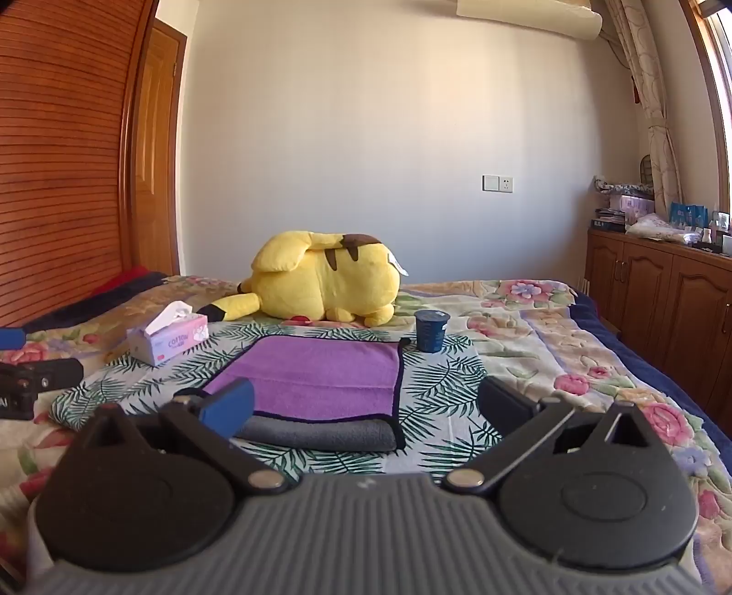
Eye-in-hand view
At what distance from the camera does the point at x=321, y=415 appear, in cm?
around 41 cm

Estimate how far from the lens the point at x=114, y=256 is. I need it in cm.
around 87 cm

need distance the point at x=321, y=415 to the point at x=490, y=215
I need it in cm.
around 158 cm

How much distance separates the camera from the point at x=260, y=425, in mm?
around 364 mm

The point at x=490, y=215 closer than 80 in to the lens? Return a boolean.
true

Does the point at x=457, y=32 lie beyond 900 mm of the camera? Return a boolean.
true

